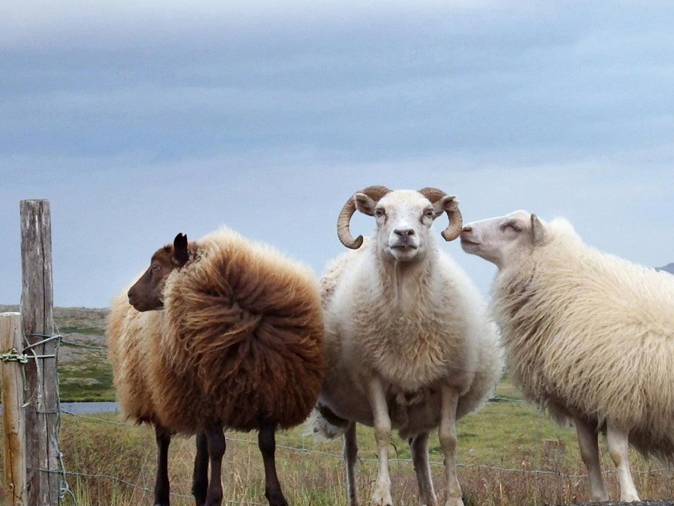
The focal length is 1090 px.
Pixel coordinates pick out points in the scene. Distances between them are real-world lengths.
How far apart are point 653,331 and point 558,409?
3.69ft

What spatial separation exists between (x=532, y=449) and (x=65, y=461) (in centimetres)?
809

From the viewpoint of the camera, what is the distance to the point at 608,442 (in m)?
9.28

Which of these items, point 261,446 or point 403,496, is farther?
point 403,496

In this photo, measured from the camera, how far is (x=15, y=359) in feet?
37.9

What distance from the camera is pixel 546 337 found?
966 cm

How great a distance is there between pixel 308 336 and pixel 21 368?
373 cm

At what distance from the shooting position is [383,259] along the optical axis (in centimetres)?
969

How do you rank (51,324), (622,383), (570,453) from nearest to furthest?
1. (622,383)
2. (51,324)
3. (570,453)

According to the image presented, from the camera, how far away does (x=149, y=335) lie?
10.1 metres

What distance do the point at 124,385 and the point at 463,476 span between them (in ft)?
16.8

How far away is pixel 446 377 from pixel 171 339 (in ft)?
8.09

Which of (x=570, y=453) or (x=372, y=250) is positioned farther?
(x=570, y=453)

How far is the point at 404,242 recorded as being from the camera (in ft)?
29.9

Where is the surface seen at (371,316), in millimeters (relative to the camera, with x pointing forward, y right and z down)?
(9721, 310, 568)

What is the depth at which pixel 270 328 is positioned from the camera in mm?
9440

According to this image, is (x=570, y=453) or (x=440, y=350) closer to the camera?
(x=440, y=350)

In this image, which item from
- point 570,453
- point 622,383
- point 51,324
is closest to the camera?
point 622,383

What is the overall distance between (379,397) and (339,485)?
343cm

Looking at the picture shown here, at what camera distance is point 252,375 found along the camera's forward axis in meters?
9.26

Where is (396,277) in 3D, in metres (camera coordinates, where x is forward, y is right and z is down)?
(9.63, 0.53, 0.21)

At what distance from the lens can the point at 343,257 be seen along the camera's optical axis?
475 inches

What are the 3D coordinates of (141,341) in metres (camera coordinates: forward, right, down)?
(10.48, -1.87, 0.84)
